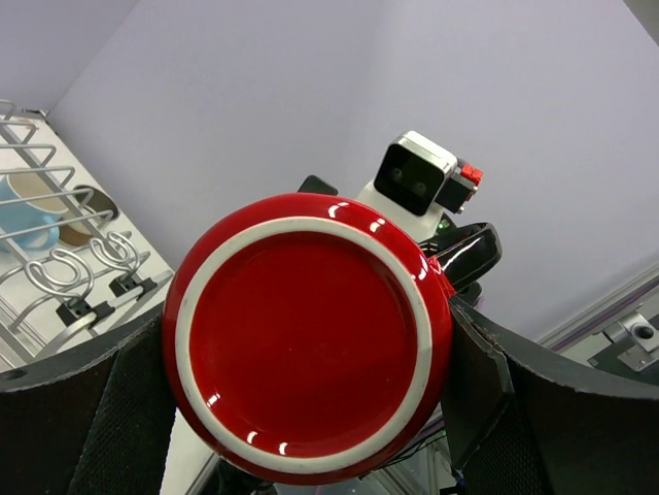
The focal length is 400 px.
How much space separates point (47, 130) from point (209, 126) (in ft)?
1.090

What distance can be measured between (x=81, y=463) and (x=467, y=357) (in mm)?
90

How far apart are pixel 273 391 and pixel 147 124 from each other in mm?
887

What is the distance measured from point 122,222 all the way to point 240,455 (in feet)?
2.688

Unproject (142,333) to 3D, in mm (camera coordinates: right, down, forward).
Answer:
(-52, 22, 107)

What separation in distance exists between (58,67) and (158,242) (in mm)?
394

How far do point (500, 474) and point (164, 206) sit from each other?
0.904 metres

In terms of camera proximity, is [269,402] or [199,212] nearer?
[269,402]

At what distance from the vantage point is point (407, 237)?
4.51 inches

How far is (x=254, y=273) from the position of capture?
0.370 ft

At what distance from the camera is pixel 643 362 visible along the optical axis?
2.294 ft

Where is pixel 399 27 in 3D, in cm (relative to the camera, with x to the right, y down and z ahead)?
(11.7, -41.2, 73.6)

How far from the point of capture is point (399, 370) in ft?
0.373

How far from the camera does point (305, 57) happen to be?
0.774 meters

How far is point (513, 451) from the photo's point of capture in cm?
8.3

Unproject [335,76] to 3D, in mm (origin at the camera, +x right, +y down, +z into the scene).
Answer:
(-1, -335, 771)

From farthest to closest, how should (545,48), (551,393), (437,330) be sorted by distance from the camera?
(545,48) > (437,330) > (551,393)

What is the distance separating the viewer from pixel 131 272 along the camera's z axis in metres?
0.374

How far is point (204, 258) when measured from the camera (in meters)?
0.109

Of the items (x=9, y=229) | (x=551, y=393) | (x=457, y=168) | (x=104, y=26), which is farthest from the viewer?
(x=104, y=26)

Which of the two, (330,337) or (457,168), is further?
(457,168)

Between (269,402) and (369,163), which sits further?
(369,163)

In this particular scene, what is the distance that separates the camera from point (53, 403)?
7.2 centimetres
